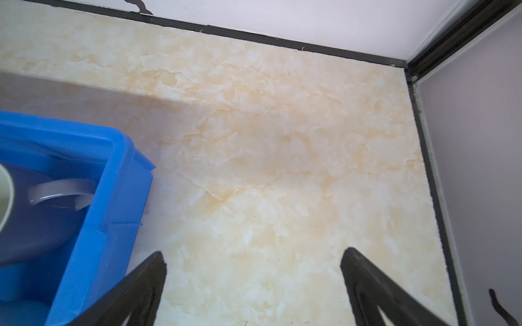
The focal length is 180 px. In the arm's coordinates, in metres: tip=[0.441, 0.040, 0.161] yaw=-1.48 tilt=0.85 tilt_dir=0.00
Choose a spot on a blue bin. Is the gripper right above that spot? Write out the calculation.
Blue bin: at (66, 279)
Where the gripper would land: (240, 243)
Gap right in the image ≈ -0.122 m
Gap up in the image ≈ -0.016 m
Image right, in the arm's axes = (cos(yaw), sin(yaw)) = (cos(-1.48), sin(-1.48)) = (0.091, -0.996)
Image up, in the arm's axes = (-sin(yaw), cos(yaw)) = (0.996, 0.091)
Move = gap right × image right + gap up × image up = -0.122 × (0.091, -0.996) + (-0.016) × (0.996, 0.091) = (-0.027, 0.120) m
Goal = tip + move = (0.441, 0.040) + (-0.027, 0.120) = (0.414, 0.160) m
Distance to move = √((-0.027)² + 0.120²) = 0.123 m
Lined up (within 0.02 m)? 0.123 ≥ 0.02, so no
